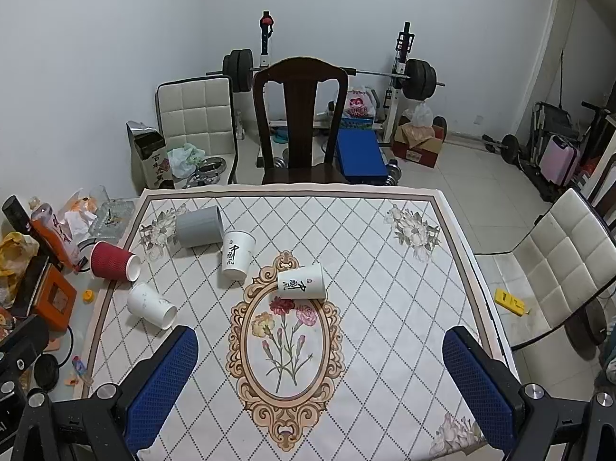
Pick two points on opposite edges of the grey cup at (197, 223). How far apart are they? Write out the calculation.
Physical span ≈ 8.2 cm
Edges: (195, 210), (202, 246)
Span in the image = √((202 − 195)² + (246 − 210)²) = 37 px
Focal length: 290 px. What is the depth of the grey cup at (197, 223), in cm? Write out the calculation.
Distance from the camera = focal length × physical span ÷ span in the image = 290 × 8.2 ÷ 37 = 64.3 cm
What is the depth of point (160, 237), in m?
0.67
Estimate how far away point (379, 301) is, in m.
0.59
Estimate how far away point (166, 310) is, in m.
0.49
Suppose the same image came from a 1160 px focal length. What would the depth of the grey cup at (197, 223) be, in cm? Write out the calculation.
Distance from the camera = focal length × physical span ÷ span in the image = 1160 × 8.2 ÷ 37 = 257.1 cm
